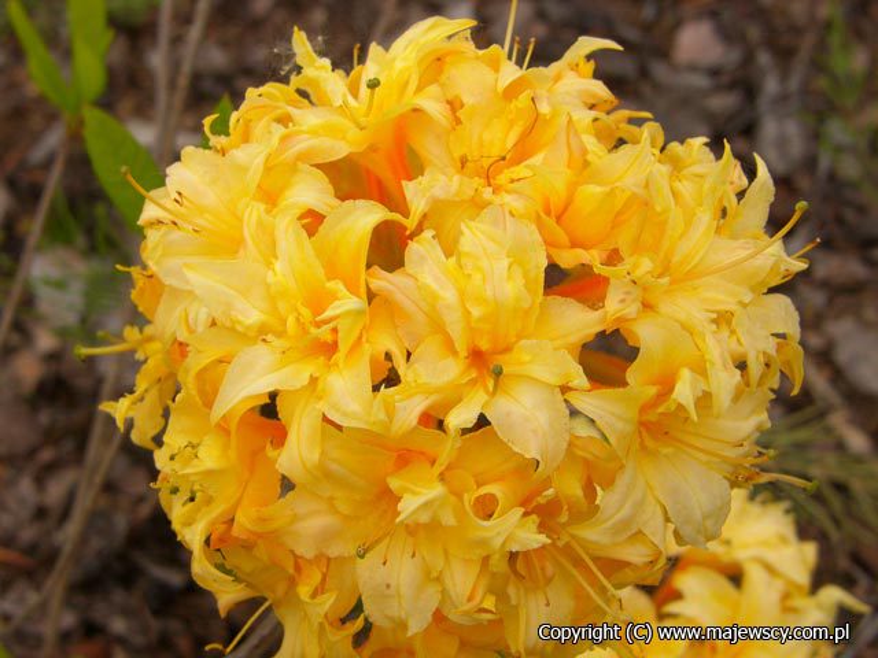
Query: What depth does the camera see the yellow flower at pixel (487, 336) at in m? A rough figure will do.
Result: 0.30
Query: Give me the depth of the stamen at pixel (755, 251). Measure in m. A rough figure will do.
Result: 0.33
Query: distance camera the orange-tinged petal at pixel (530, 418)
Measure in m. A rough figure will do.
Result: 0.30
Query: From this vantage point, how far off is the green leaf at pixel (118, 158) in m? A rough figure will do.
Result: 0.37
